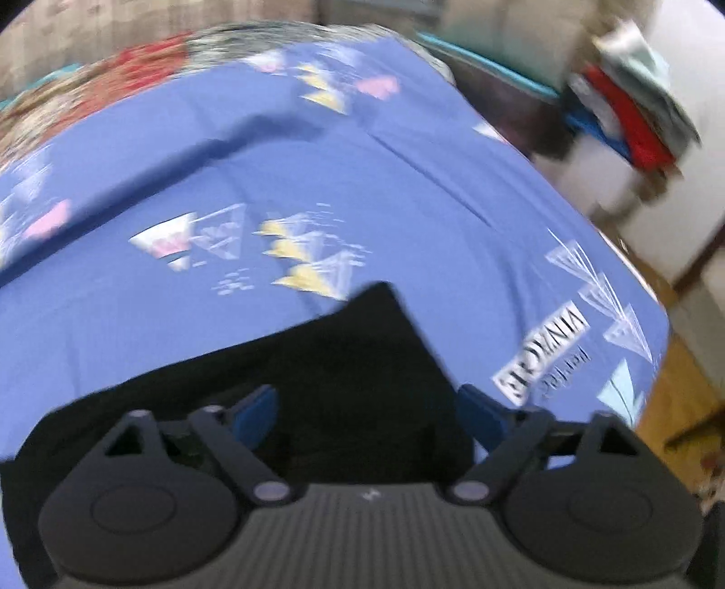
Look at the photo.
pixel of the blue bedsheet	x=317, y=181
